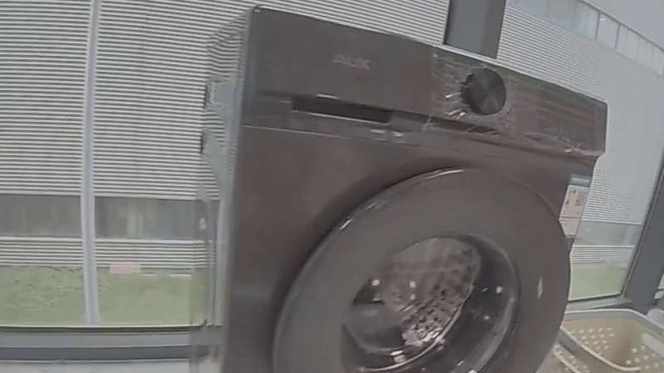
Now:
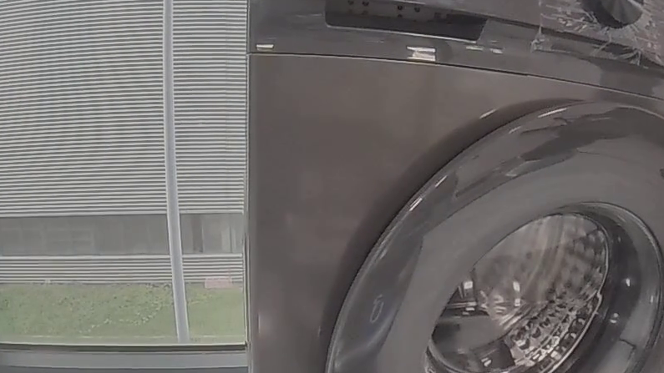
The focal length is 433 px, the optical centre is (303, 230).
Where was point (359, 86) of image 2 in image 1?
[307, 153]
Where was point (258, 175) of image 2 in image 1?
[235, 208]
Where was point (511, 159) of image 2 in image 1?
[403, 202]
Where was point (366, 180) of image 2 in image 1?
[306, 214]
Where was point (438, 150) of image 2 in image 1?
[355, 196]
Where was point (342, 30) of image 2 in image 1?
[300, 116]
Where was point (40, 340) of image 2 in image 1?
out of view
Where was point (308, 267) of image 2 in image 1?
[263, 270]
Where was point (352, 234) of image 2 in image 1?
[294, 249]
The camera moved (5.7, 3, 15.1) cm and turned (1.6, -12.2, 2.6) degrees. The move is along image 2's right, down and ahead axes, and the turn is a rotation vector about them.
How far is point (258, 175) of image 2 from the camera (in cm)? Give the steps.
Same point in image 1: (235, 208)
Lens distortion: small
With the camera's turn undone = (235, 208) rotated by (-1.6, 12.2, -2.6) degrees = (327, 221)
Parallax in x = 327 − 258 = 69 px
Pixels from centre = 327 − 303 = 24 px
Depth = (focal length × move right − pixels from centre × move ahead) ÷ parallax = (433 × 5.7 − 24 × 15.1) ÷ 69 = (2468.1 − 362.4) ÷ 69 = 2105.7 ÷ 69 = 30.5 cm
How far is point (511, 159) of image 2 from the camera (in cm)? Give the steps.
Same point in image 1: (403, 202)
Lens distortion: too large to triangulate
Depth by eye ≈ 32.7 cm
